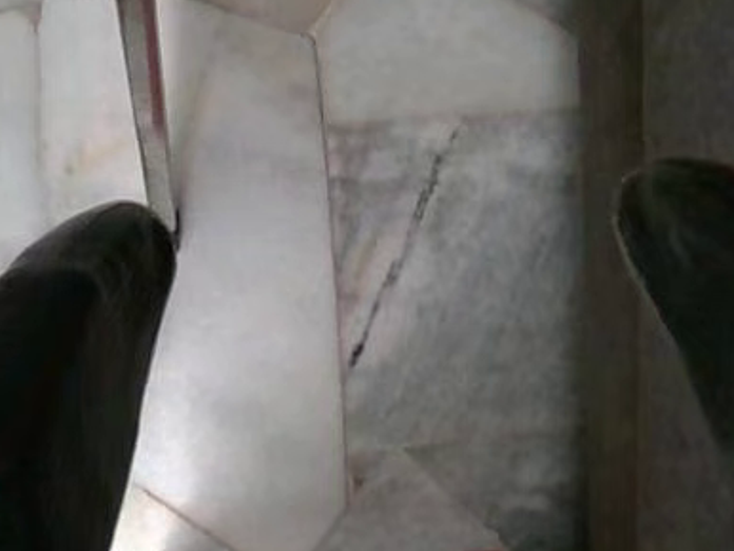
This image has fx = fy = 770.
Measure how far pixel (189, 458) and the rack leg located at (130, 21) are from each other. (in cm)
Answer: Best guess: 39.5 cm.
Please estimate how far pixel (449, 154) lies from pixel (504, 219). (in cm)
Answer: About 7.3 cm.
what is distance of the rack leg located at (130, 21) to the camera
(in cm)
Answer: Roughly 36.9 cm.
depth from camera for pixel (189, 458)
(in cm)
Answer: 64.6 cm from the camera.
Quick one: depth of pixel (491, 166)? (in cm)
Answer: Roughly 65.6 cm.
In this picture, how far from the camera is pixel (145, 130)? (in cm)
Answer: About 45.6 cm from the camera.
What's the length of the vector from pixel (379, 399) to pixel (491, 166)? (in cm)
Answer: My estimate is 21.9 cm.
